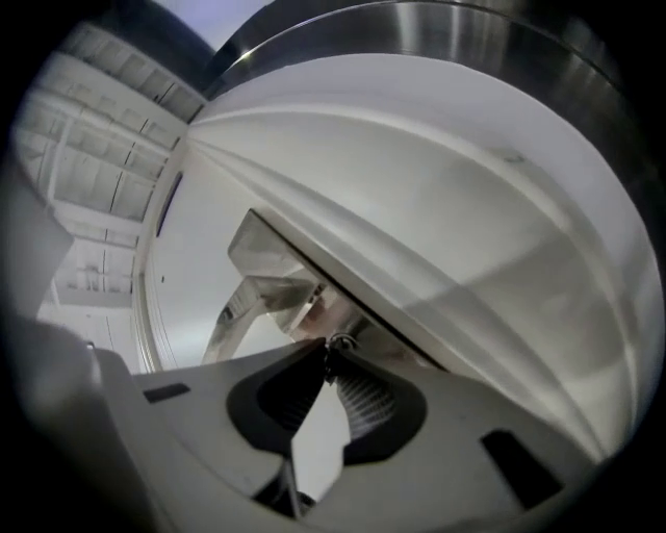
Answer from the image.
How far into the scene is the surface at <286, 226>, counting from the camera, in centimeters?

16.2 cm

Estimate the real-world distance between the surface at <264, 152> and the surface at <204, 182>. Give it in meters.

0.292 m

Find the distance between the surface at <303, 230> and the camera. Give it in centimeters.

11.9 cm

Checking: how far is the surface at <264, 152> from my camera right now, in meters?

0.137 m

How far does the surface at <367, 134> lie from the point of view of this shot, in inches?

3.3 in

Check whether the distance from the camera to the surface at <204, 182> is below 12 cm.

no

